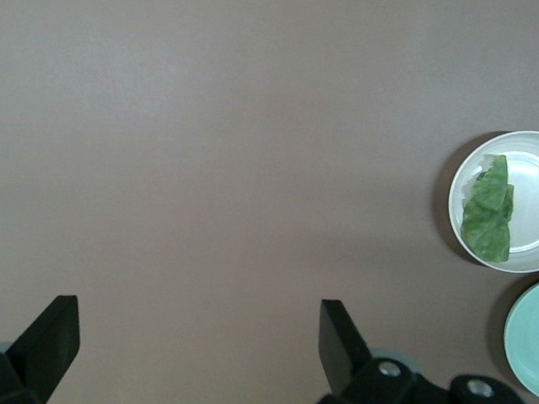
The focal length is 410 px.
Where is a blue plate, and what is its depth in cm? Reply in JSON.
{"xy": [534, 320], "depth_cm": 58.2}
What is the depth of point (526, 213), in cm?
57.0
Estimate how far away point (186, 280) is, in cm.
62.1
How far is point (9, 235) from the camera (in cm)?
63.4
